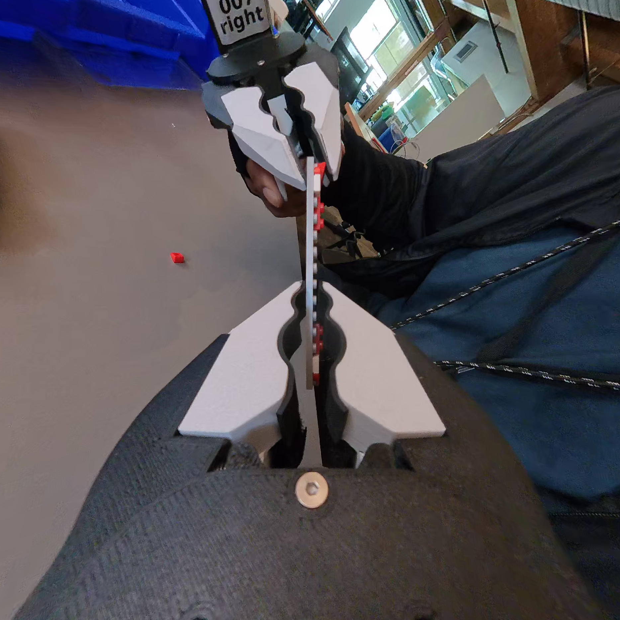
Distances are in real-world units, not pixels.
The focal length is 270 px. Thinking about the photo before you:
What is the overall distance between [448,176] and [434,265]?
12.0 cm

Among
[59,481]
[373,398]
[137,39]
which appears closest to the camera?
[373,398]

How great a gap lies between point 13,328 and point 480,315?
13.58 inches

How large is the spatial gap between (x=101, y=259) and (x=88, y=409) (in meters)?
0.103

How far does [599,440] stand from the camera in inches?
7.29

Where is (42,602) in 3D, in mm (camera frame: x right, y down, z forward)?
(-41, 45, 42)

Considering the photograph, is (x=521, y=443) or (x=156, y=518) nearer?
(x=156, y=518)

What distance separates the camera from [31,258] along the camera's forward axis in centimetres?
16.1

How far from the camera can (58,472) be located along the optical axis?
0.128 metres

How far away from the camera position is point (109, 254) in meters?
0.194

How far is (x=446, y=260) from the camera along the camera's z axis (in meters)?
0.338

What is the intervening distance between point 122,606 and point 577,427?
27.3 centimetres

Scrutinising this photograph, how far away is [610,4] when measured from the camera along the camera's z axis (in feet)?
6.624

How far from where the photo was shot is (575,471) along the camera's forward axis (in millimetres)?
190

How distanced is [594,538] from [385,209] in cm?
36.7

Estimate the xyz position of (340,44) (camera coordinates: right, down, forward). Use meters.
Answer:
(0.247, -2.141, 2.139)

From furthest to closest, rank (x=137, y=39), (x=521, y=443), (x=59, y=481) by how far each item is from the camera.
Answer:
(x=137, y=39)
(x=521, y=443)
(x=59, y=481)

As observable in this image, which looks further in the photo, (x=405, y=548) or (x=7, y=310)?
(x=7, y=310)

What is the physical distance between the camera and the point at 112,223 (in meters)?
0.208

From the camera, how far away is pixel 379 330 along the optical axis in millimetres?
96

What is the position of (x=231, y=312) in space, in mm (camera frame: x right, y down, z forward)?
(-72, 2, 247)

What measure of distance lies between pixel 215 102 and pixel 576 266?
306 mm

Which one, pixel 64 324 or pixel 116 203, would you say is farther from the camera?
pixel 116 203
